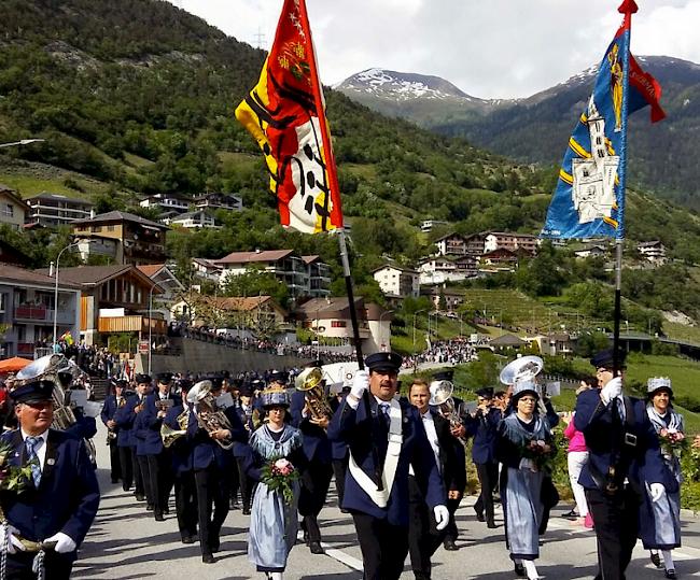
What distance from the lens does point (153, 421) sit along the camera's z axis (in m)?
12.9

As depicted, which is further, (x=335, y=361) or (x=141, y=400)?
(x=335, y=361)

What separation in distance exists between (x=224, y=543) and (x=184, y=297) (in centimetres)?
6901

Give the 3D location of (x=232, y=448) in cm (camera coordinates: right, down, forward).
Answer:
(-131, 176, 1048)

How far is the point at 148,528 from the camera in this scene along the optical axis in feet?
39.8

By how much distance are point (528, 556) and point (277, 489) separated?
2.42 meters

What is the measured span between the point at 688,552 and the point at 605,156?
190 inches

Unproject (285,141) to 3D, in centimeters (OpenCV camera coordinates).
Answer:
(-54, -125, 791)

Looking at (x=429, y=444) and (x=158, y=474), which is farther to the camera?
(x=158, y=474)

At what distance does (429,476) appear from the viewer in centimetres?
705

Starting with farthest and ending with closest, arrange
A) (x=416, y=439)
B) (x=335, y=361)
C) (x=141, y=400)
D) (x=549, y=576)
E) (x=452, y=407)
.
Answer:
(x=335, y=361), (x=141, y=400), (x=452, y=407), (x=549, y=576), (x=416, y=439)

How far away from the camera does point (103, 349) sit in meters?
51.6

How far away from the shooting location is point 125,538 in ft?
37.6

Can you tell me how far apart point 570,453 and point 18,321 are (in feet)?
145

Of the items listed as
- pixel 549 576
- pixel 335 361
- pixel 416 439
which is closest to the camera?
pixel 416 439

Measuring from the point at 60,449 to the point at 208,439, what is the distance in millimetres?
4601

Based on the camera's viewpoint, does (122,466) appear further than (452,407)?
Yes

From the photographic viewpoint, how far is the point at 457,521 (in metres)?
12.8

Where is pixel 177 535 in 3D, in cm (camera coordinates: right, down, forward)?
(-212, 301, 1155)

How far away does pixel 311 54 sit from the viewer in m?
7.70

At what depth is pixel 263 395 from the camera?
970 centimetres

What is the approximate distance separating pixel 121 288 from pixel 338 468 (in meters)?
54.8

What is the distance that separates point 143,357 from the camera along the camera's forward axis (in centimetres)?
5019
